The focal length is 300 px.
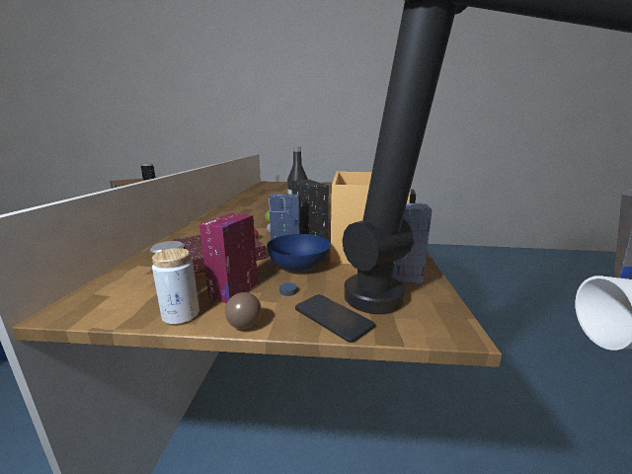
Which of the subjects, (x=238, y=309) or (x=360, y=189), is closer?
(x=238, y=309)

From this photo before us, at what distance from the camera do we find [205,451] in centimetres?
109.2

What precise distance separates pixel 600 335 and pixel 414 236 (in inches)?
15.20

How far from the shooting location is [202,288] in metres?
0.71

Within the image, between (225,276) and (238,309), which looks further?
(225,276)

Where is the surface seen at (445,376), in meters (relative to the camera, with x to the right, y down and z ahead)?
(0.614, 0.660, 1.432)

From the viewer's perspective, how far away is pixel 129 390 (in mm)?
903

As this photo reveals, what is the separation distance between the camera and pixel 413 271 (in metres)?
0.73

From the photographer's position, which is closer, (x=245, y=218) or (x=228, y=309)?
(x=228, y=309)

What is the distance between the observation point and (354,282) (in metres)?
0.67

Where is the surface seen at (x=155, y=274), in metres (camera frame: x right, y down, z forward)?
(-0.288, 0.066, 0.544)

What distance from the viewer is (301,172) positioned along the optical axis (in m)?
1.10

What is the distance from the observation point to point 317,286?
2.369 ft

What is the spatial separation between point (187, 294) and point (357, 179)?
700mm

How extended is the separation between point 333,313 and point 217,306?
244 millimetres

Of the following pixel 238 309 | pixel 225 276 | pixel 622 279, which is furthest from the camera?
pixel 225 276

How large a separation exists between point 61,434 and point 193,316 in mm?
451

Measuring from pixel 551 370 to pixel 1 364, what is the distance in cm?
269.7

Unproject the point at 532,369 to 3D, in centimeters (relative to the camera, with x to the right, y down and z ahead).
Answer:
(105.5, 64.7, 147.6)

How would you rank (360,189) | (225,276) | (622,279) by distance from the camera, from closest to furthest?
(622,279) → (225,276) → (360,189)

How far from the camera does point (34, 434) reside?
1155 mm

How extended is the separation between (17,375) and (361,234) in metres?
0.73

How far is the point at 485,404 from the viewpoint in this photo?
1.29 metres
